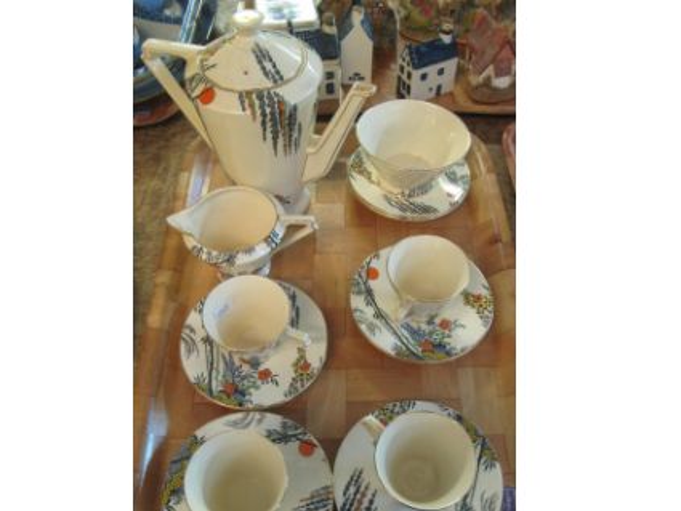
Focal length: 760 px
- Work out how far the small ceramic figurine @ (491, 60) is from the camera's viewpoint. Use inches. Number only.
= 33.5
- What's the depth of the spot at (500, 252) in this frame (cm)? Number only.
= 69.7
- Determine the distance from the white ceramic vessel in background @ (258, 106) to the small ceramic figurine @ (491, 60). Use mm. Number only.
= 378
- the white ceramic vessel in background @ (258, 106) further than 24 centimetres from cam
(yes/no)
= yes
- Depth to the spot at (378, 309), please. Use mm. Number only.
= 647
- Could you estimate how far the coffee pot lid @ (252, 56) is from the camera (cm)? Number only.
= 57.9
